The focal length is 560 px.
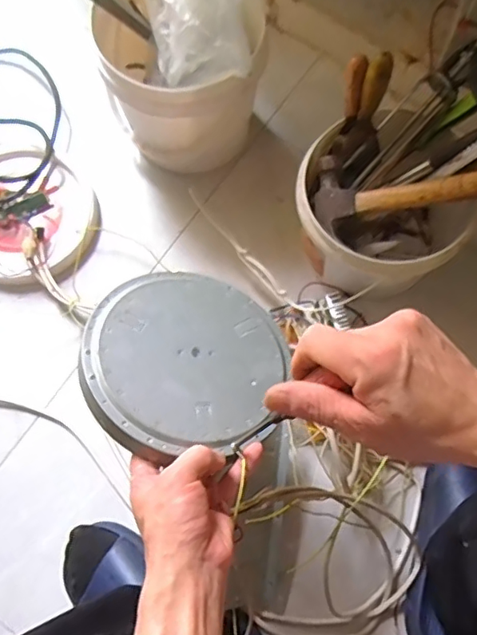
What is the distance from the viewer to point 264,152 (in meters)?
0.929

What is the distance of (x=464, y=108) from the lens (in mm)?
720

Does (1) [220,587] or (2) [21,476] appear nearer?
(1) [220,587]

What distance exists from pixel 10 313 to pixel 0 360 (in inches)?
2.73

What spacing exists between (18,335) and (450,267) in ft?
2.100

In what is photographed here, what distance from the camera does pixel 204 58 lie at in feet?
2.324

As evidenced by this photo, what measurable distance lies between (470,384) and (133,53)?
70.1 cm

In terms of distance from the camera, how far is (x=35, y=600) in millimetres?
719

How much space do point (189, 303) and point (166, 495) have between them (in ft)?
0.663

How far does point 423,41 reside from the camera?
2.884 ft

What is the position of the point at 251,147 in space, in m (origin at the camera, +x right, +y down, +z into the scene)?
(0.022, -0.278, 0.938)

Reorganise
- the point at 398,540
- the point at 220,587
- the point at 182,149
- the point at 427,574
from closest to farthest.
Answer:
the point at 220,587
the point at 427,574
the point at 398,540
the point at 182,149

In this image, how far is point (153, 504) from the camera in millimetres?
408

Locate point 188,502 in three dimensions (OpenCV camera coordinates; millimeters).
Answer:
(-36, 134, 404)

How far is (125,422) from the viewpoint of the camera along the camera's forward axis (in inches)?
18.13

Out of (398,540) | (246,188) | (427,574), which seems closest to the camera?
(427,574)

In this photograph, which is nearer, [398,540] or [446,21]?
[398,540]

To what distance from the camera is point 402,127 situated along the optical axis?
750 millimetres

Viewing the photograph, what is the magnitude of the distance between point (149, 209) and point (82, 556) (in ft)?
1.654

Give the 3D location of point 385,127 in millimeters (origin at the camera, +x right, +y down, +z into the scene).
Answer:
(200, -258, 774)

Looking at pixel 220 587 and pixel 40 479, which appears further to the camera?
pixel 40 479

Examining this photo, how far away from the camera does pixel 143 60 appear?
2.678 feet

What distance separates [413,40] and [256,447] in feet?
2.369
